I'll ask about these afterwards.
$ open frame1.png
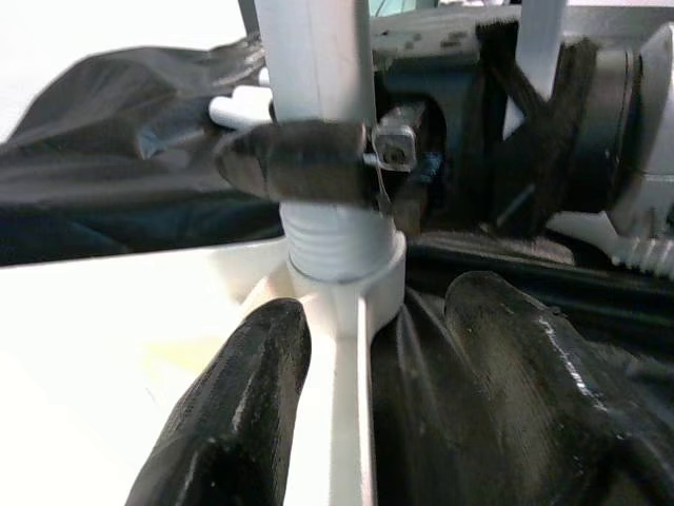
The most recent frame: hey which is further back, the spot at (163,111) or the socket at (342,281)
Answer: The spot at (163,111)
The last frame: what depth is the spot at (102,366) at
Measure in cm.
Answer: 18.2 centimetres
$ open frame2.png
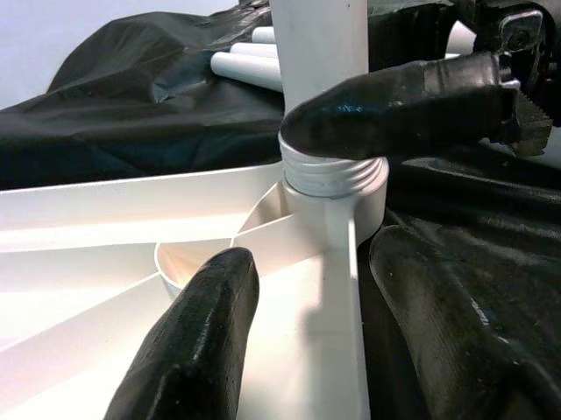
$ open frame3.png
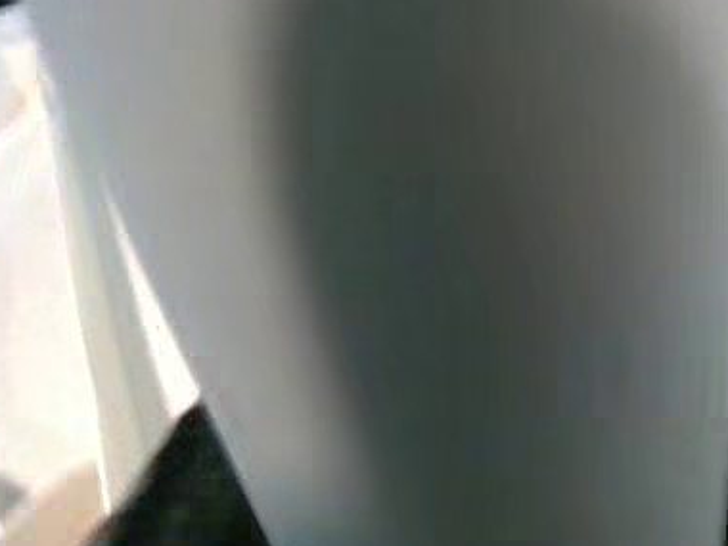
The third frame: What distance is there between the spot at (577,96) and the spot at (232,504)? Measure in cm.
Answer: 4.1 centimetres
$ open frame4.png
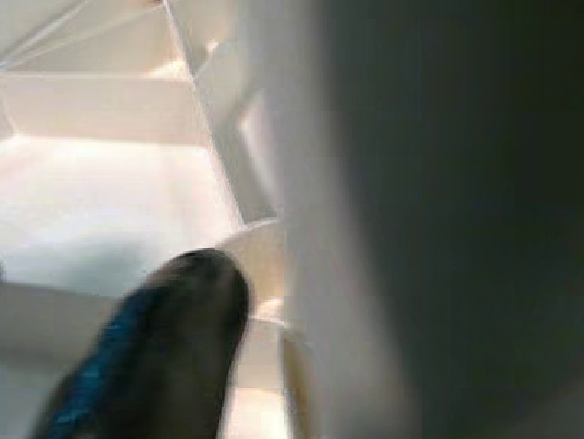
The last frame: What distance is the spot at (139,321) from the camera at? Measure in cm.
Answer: 6.9 centimetres
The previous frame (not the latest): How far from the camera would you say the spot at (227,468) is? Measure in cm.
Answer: 6.3 centimetres
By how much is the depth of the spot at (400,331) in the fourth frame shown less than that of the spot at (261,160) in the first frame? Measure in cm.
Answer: 6.0 centimetres
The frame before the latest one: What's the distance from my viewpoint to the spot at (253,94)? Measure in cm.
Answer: 5.3 centimetres
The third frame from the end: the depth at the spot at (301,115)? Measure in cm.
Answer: 13.3 centimetres
